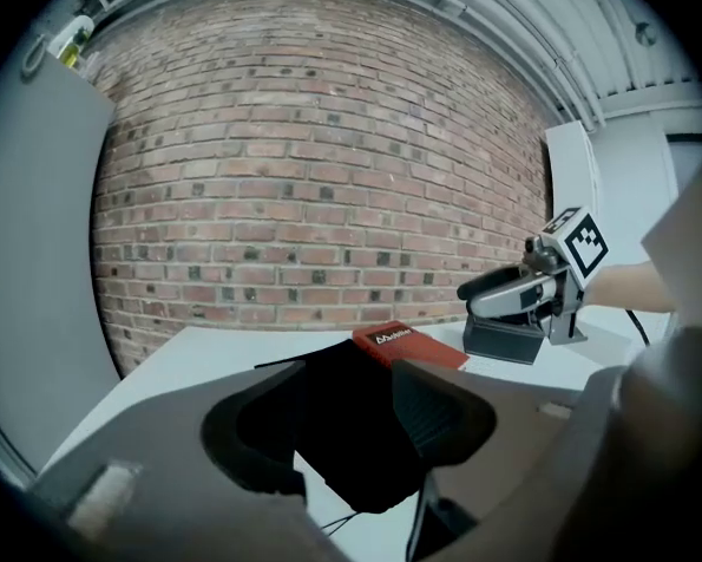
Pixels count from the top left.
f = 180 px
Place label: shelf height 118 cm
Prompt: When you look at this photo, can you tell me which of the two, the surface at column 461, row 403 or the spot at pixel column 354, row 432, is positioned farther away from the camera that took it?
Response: The spot at pixel column 354, row 432 is the farther one.

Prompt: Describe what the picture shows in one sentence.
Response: A fisheye view past a gripper's jaws shows a white table with a flat black item and a red box on it, while another gripper with a patterned marker is held over a dark box at the right.

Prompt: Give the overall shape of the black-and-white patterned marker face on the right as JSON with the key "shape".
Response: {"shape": "square"}

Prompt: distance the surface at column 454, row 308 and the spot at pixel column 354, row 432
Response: My estimate is 612 millimetres.

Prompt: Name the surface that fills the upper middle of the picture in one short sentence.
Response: It is a brick wall.

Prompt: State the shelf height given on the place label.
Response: 118 cm

